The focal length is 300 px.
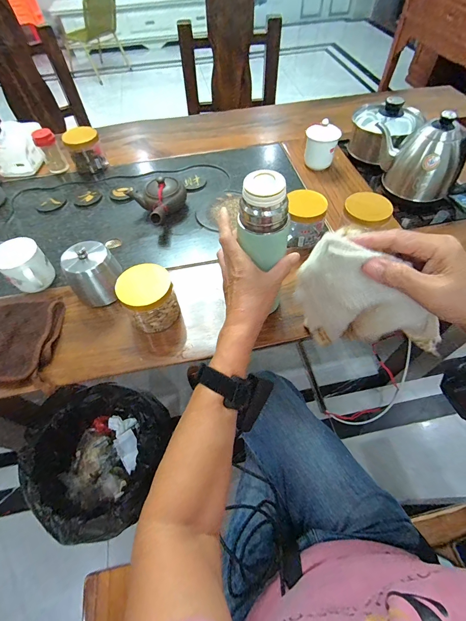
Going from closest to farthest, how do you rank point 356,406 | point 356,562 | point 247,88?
point 356,562 < point 356,406 < point 247,88

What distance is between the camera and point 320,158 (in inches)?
27.91

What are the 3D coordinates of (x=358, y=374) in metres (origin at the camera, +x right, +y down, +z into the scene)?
(0.497, 0.253, 1.174)

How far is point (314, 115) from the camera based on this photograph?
87.2 centimetres

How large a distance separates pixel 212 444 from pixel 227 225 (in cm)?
26.0

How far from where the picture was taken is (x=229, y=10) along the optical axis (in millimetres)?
1114

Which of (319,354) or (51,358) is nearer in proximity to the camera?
(51,358)

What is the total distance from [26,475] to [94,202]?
0.656 m

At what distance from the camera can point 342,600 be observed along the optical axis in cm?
28.9

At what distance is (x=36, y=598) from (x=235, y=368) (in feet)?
3.276

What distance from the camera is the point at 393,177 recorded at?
639 millimetres

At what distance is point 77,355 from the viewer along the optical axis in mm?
475

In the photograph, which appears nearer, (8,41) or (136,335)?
(136,335)

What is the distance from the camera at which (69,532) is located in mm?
628

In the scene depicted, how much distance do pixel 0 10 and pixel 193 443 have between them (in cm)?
166.0

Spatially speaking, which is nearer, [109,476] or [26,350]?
[26,350]

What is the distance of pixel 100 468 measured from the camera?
30.73 inches

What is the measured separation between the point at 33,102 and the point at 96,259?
4.257 feet

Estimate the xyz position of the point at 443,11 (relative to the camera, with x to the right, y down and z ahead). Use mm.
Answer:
(1142, -1624, 1614)

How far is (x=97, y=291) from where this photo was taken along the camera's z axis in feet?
1.703

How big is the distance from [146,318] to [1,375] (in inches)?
8.76

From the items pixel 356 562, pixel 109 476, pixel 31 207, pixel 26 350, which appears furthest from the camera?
pixel 109 476

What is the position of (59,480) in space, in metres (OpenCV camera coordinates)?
(-0.435, 0.427, 0.747)
